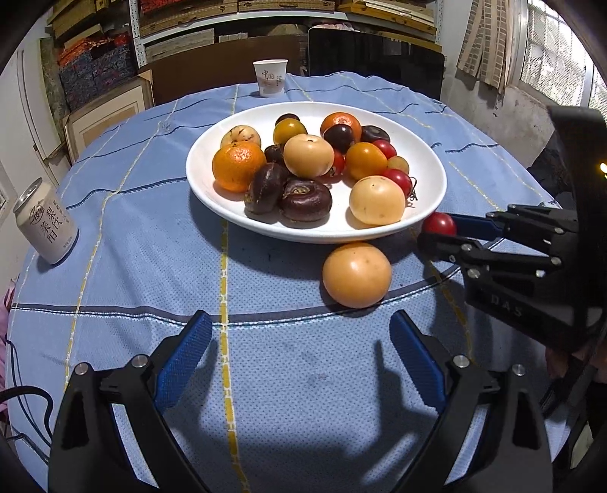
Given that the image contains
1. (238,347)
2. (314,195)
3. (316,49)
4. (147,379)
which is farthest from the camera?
(316,49)

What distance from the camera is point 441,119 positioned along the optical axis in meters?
0.370

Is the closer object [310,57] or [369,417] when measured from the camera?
[369,417]

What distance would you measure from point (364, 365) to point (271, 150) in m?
0.193

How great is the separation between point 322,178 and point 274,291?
11.8 centimetres

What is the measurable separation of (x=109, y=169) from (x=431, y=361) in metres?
0.439

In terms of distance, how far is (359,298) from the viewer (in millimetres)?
129

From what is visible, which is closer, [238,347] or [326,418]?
[326,418]

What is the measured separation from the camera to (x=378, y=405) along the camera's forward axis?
0.105 m

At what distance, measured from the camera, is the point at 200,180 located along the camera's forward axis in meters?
0.176

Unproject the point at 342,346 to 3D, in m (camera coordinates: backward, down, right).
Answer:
(-0.129, 0.058, 0.025)

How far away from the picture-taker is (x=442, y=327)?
13.2 centimetres

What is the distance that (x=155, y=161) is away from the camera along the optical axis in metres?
0.263

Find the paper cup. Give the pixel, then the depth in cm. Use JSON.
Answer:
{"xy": [270, 78], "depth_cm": 38.0}

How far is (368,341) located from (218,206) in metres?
0.128

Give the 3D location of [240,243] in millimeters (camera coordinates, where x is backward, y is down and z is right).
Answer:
(-177, -5, -46)

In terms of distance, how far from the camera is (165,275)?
0.154 m

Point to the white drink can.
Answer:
(44, 224)

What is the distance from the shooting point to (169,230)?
0.185 m
